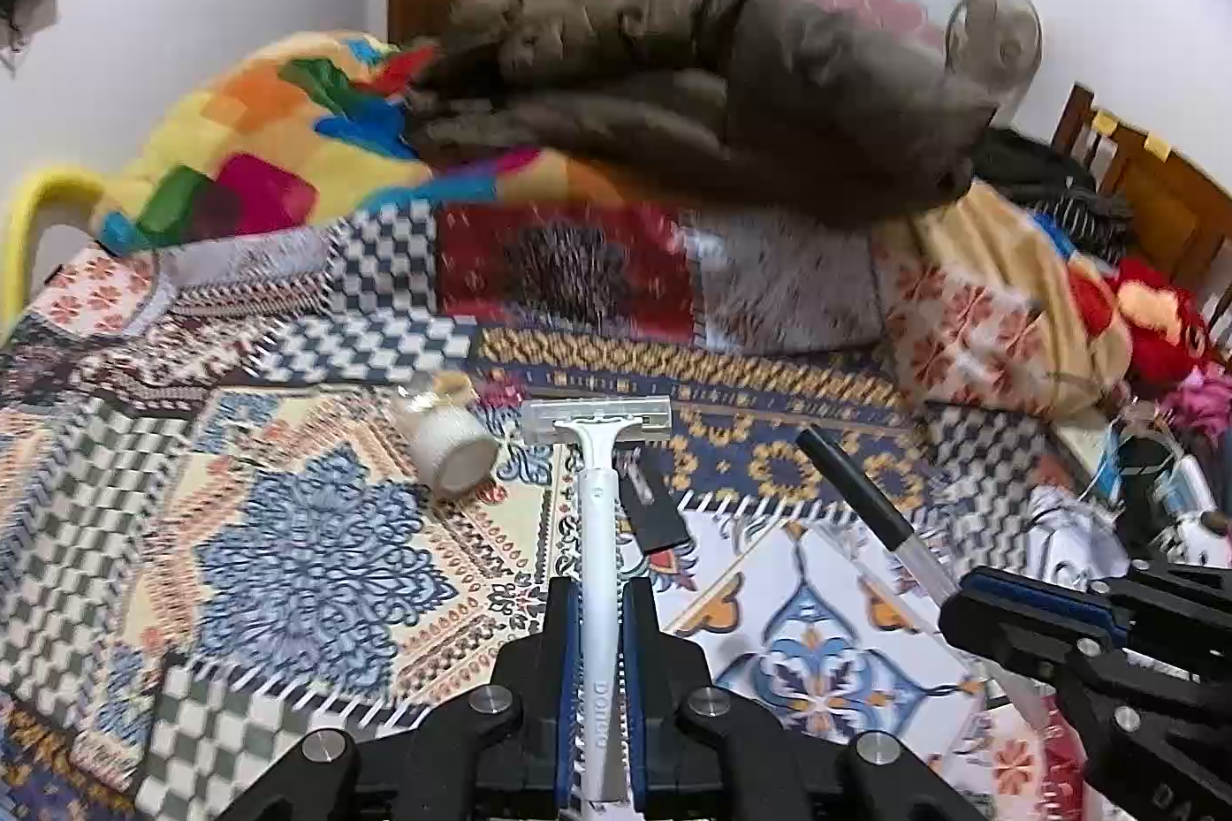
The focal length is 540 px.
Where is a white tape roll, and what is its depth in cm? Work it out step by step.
Pixel: (452, 450)
Endpoints: (421, 414), (477, 484)
Apparent span = sqrt((477 - 421)^2 + (484 - 414)^2) = 90 px
True span: about 4.1 cm
Distance = focal length * true span / apparent span = 540 * 4.1 / 90 = 24.6 cm
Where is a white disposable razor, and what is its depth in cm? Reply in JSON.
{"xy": [595, 426], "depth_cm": 14.7}
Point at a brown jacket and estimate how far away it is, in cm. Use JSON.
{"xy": [752, 95], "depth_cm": 30.4}
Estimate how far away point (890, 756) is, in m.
0.06
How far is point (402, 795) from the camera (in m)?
0.06
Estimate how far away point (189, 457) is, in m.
0.25
